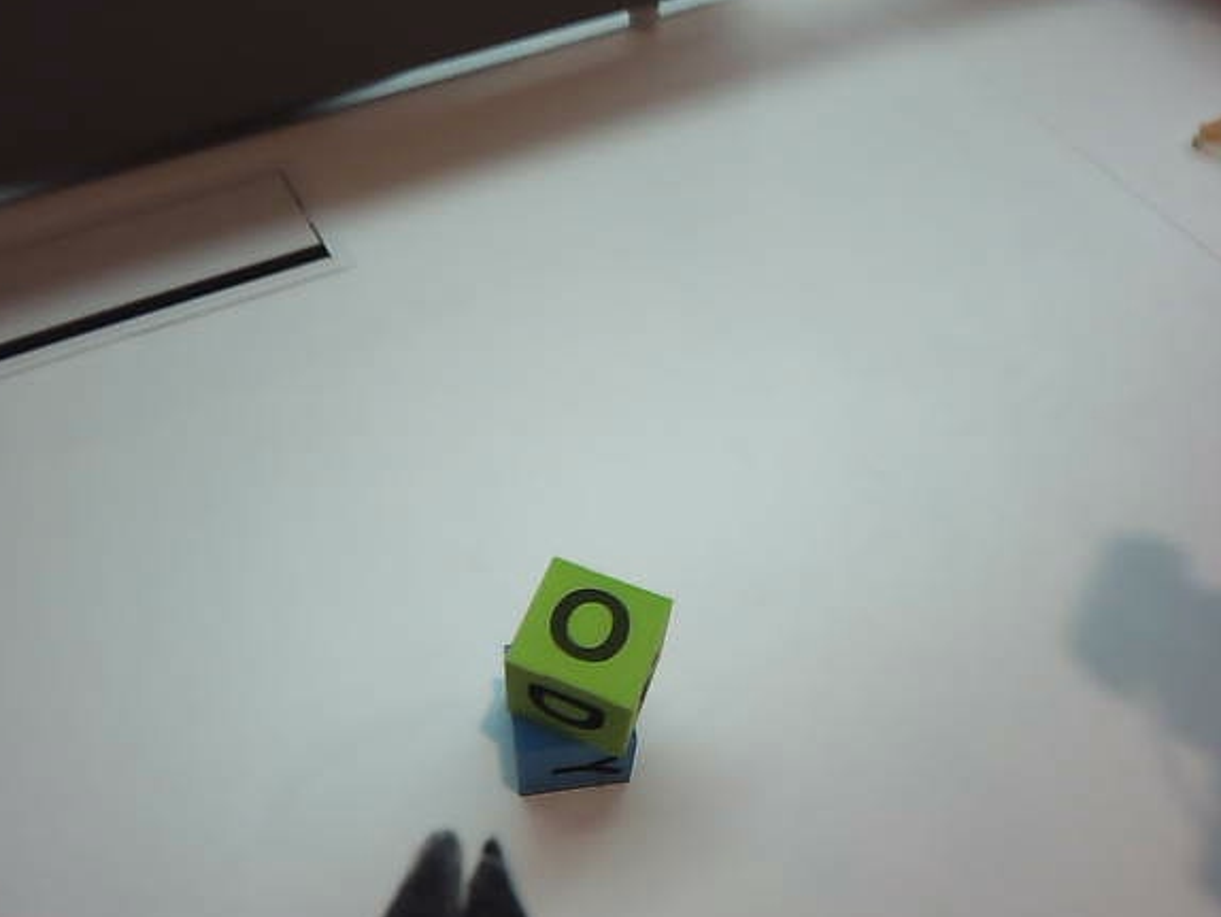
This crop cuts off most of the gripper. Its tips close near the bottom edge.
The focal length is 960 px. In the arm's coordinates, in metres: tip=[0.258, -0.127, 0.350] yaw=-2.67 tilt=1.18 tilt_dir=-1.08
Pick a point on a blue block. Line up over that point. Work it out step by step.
Blue block: at (556, 762)
Where the gripper would land: below the image
Error right in the image ≈ 0.000 m
Error up in the image ≈ 0.131 m
Image right, in the arm's axes = (cos(yaw), sin(yaw)) = (cos(-2.67), sin(-2.67)) = (-0.891, -0.454)
Image up, in the arm's axes = (-sin(yaw), cos(yaw)) = (0.454, -0.891)
Move = error right × image right + error up × image up = 0.000 × (-0.891, -0.454) + 0.131 × (0.454, -0.891) = (0.059, -0.117) m
Goal = tip + move = (0.258, -0.127) + (0.059, -0.117) = (0.317, -0.244) m
Length of the move = √(0.059² + (-0.117)²) = 0.131 m
Already lined up (within 0.02 m)? 0.131 ≥ 0.02, so no
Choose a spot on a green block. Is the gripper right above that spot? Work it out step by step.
Green block: at (583, 652)
Where the gripper would land: below the image
Error right in the image ≈ 0.011 m
Error up in the image ≈ 0.147 m
Image right, in the arm's axes = (cos(yaw), sin(yaw)) = (cos(-2.67), sin(-2.67)) = (-0.891, -0.454)
Image up, in the arm's axes = (-sin(yaw), cos(yaw)) = (0.454, -0.891)
Move = error right × image right + error up × image up = 0.011 × (-0.891, -0.454) + 0.147 × (0.454, -0.891) = (0.057, -0.136) m
Goal = tip + move = (0.258, -0.127) + (0.057, -0.136) = (0.315, -0.263) m
Length of the move = √(0.057² + (-0.136)²) = 0.147 m
Lined up (within 0.02 m)? 0.147 ≥ 0.02, so no
